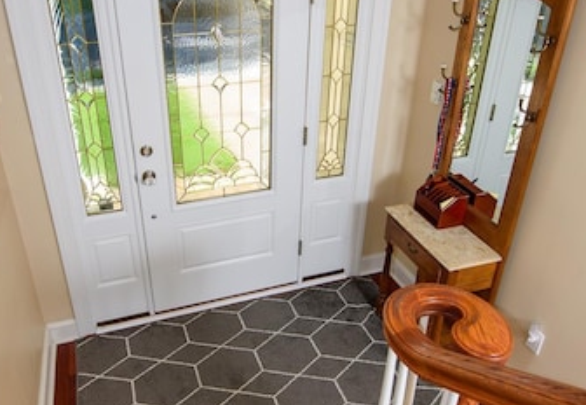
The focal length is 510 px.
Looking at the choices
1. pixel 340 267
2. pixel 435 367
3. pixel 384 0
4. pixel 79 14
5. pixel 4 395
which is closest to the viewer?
pixel 435 367

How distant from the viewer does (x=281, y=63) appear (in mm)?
2611

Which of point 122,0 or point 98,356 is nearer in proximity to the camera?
point 122,0

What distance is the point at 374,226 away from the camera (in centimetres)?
333

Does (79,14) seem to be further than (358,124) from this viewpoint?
No

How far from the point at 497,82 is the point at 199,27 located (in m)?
1.37

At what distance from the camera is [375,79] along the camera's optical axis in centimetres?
285

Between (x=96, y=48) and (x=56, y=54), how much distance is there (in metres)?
0.18

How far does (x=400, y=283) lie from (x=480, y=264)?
0.97 metres

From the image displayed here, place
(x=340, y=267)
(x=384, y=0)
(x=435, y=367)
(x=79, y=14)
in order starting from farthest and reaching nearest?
1. (x=340, y=267)
2. (x=384, y=0)
3. (x=79, y=14)
4. (x=435, y=367)

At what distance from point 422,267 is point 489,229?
35 centimetres

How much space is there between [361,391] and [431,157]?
4.21ft

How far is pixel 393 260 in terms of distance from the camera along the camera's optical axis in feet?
10.9

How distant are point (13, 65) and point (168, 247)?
1.19 m

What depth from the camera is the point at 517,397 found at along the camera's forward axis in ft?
2.33

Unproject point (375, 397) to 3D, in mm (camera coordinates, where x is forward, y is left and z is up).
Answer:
(2562, -400, -960)

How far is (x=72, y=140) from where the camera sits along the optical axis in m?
2.39

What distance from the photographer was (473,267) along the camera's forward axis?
2.35 m

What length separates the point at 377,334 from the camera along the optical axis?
297 cm

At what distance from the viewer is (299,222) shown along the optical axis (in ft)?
10.1

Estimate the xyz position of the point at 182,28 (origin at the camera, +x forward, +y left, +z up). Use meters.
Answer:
(2.38, 0.52, 0.81)

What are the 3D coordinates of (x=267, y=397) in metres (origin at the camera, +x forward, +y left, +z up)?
(2.52, 0.13, -0.96)

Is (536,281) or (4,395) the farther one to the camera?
(536,281)
